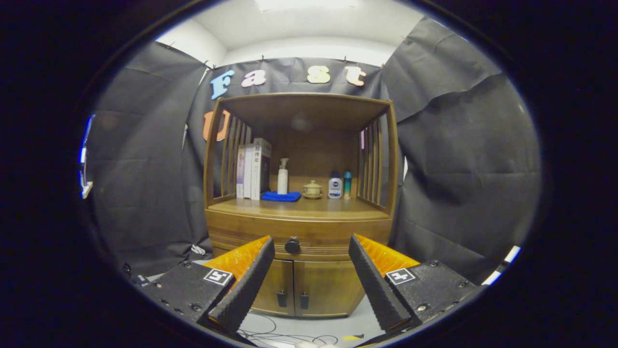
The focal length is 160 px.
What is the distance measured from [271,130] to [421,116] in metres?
0.93

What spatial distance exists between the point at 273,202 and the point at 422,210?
88.5 cm

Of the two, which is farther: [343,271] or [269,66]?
[269,66]

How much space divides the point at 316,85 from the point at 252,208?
1.24m

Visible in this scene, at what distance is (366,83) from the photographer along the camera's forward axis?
1.16m

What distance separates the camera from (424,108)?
0.70m

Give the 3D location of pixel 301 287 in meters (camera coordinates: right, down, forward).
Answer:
(-0.039, 0.417, 0.378)

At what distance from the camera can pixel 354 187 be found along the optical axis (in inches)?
32.76

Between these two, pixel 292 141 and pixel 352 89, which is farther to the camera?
pixel 352 89

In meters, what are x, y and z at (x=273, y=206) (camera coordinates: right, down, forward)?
(-0.140, 0.121, 0.518)

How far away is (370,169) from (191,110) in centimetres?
158.0

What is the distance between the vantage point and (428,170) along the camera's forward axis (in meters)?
0.74

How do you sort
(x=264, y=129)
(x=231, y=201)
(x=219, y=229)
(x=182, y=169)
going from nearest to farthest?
(x=219, y=229), (x=231, y=201), (x=264, y=129), (x=182, y=169)

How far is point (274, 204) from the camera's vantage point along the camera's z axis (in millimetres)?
557

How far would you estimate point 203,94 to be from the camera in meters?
1.00

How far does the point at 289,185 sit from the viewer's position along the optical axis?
900 millimetres

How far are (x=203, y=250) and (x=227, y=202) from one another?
940 mm

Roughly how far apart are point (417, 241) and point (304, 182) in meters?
0.87

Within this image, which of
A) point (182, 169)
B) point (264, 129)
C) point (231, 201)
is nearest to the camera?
point (231, 201)

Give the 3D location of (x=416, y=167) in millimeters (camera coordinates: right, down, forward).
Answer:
(683, -66, 866)

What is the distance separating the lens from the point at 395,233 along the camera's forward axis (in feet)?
3.34

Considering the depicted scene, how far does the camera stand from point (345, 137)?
87.9 cm

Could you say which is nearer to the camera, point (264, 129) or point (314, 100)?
point (314, 100)
